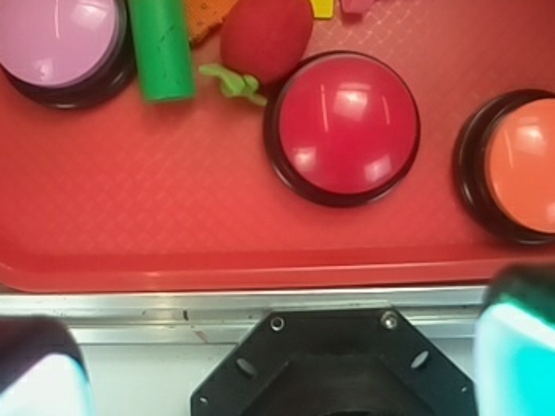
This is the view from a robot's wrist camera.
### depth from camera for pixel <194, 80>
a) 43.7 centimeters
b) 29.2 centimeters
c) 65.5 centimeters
b

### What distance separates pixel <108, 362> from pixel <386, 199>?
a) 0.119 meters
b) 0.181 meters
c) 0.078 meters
b

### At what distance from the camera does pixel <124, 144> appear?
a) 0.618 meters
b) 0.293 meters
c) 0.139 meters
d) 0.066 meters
b

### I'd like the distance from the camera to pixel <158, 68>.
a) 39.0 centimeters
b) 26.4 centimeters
b

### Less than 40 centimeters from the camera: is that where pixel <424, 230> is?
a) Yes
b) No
a

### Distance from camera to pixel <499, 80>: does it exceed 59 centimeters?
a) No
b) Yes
a

